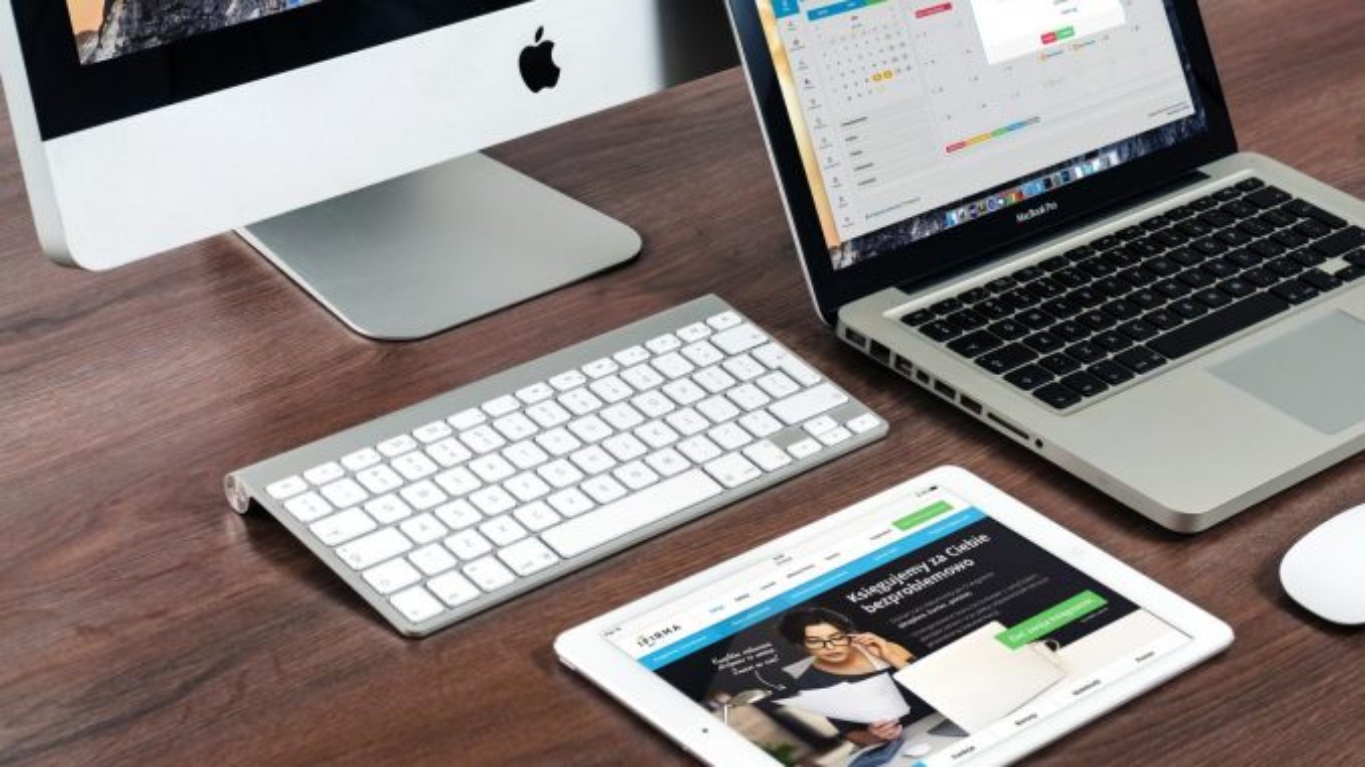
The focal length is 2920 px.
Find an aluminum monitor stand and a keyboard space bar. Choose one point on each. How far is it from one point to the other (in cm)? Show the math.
Aluminum monitor stand: pixel (439, 248), depth ≈ 142.2 cm
Keyboard space bar: pixel (631, 512), depth ≈ 121.6 cm
Difference across the image ≈ 15.4 cm
Depth difference = 142.2 - 121.6 = 20.6 cm
Distance = sqrt(difference across the image^2 + depth difference^2) = sqrt(15.4^2 + 20.6^2) = 25.7 cm
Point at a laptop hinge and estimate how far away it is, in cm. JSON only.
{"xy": [1053, 232], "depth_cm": 139.8}
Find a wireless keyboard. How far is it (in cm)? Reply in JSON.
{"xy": [556, 466], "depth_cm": 123.6}
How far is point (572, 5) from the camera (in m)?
1.380
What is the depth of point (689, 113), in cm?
160.6
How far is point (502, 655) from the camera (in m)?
1.153
